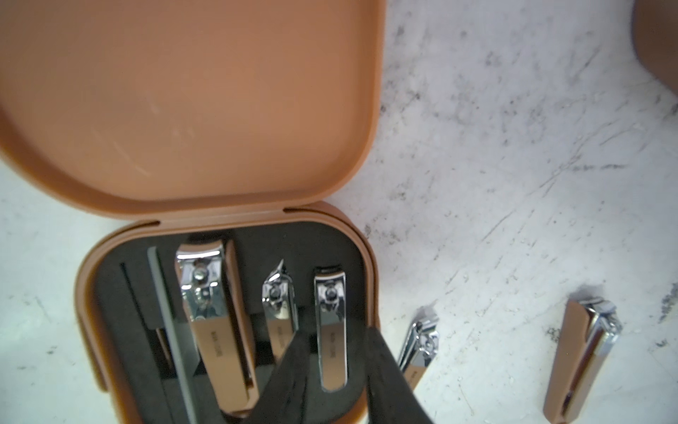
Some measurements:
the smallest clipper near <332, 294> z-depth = 10 cm
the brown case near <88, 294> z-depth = 8 cm
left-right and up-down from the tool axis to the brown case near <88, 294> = left: 9 cm, up: 2 cm
